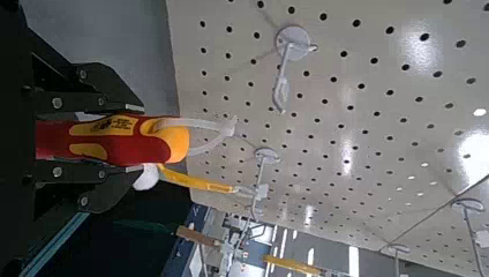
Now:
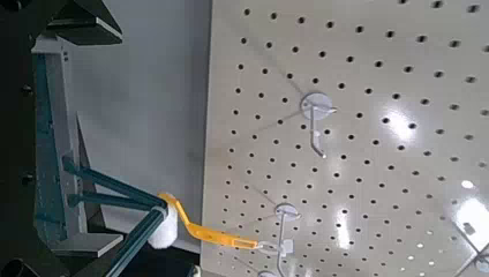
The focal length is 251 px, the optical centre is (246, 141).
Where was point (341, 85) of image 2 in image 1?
[323, 16]
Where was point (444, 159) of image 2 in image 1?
[437, 106]
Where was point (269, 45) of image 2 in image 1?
out of view
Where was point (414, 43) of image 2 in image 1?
out of view
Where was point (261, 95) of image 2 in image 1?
[229, 29]
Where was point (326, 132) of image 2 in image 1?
[306, 73]
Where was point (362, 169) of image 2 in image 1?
[345, 114]
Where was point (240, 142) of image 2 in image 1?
[212, 84]
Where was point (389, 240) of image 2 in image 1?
[369, 183]
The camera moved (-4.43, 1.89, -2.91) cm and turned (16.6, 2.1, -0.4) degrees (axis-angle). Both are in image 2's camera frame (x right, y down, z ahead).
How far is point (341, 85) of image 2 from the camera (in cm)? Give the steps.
Match in image 1: (323, 16)
Lens distortion: small
With the camera's turn undone = (323, 16) rotated by (-16.6, -2.1, 0.4) degrees = (307, 99)
Parallax in x = 307 - 341 = -34 px
Pixels from centre = 307 - 246 = 61 px
Depth = (focal length * move right - pixels from centre * move ahead) / parallax = (251 * (-4.43) - 61 * (-2.91)) / (-34) = (-1111.93 - (-177.51)) / (-34) = -934.42 / (-34) = 27.5 cm
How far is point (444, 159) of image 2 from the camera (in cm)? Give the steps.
Match in image 1: (437, 106)
Lens distortion: small
With the camera's turn undone = (437, 106) rotated by (-16.6, -2.1, 0.4) degrees = (423, 180)
Parallax in x = 423 - 444 = -21 px
Pixels from centre = 423 - 246 = 177 px
Depth = (focal length * move right - pixels from centre * move ahead) / parallax = (251 * (-4.43) - 177 * (-2.91)) / (-21) = (-1111.93 - (-515.07)) / (-21) = -596.86 / (-21) = 28.4 cm
